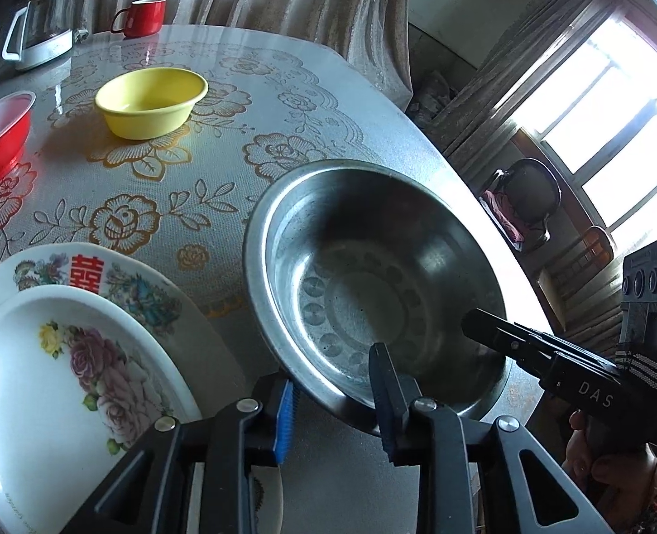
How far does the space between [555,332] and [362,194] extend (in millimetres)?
1939

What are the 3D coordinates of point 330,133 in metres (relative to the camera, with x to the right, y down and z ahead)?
(0.001, -0.170, 0.325)

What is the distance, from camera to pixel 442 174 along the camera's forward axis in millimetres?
414

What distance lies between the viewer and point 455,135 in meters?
1.99

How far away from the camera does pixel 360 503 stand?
124 millimetres

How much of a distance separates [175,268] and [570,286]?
2.32 metres

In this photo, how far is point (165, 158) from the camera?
20.0cm

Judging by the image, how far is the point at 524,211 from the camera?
5.425 ft

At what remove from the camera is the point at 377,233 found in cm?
19.9

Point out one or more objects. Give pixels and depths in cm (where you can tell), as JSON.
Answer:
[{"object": "chair", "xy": [529, 198], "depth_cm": 160.3}, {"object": "yellow bowl", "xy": [153, 103], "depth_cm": 22.1}, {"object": "large steel bowl", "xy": [375, 280], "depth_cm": 19.4}, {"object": "red mug", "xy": [144, 17]}, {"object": "glass kettle", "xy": [44, 26]}]

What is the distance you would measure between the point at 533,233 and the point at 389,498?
2.03 m

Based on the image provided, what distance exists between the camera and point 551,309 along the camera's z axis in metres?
1.33

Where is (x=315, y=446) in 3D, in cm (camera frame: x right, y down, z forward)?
(-0.8, 10.4, 13.7)

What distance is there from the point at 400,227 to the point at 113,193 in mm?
225

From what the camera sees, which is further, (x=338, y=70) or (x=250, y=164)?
(x=338, y=70)

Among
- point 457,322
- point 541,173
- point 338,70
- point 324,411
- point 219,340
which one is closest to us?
point 219,340

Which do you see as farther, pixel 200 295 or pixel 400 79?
pixel 400 79

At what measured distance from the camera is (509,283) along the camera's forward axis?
334 millimetres
